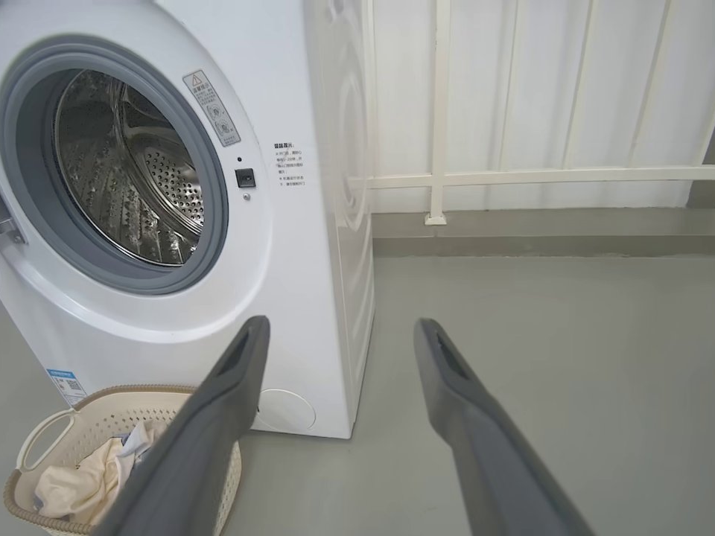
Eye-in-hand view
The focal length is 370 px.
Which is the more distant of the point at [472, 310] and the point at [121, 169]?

Depth comparison of the point at [472, 310] and the point at [121, 169]: the farther is the point at [472, 310].

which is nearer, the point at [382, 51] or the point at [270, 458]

Of the two, the point at [382, 51] and the point at [270, 458], the one nearest the camera is the point at [270, 458].

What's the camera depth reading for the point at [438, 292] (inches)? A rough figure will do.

Relative to the camera, the point at [438, 292] sits at a depth of 40 inches.

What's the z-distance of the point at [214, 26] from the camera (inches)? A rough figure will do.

The camera depth at the point at [214, 26] is 13 inches.

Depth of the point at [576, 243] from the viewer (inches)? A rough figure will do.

From the viewpoint of this photo, the point at [576, 243] is 44 inches away.

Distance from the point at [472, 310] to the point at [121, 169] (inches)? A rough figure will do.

The straight-line distance between the point at [121, 169] and the point at [472, 310] is 31 inches.

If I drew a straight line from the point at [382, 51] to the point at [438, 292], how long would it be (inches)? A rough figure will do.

The 3D distance between the point at [382, 51] and the point at [438, 292] comes to 27 inches.

